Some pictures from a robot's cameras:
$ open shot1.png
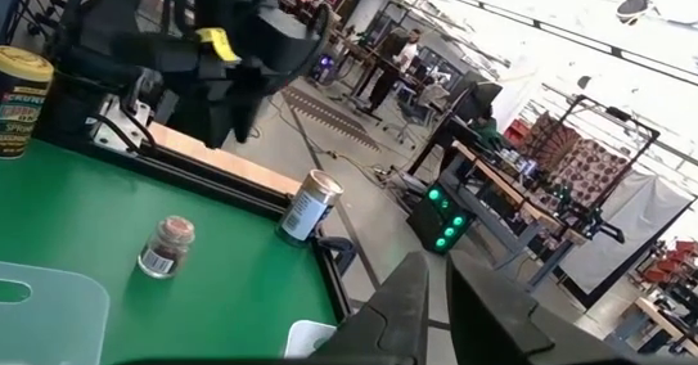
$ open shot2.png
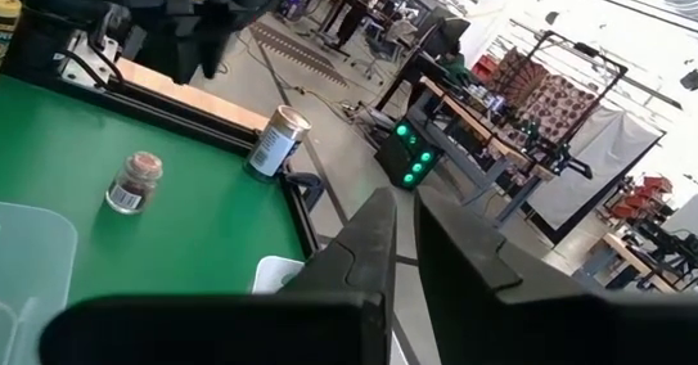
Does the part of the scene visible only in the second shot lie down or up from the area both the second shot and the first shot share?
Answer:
down
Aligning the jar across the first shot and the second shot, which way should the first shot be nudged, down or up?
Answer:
up
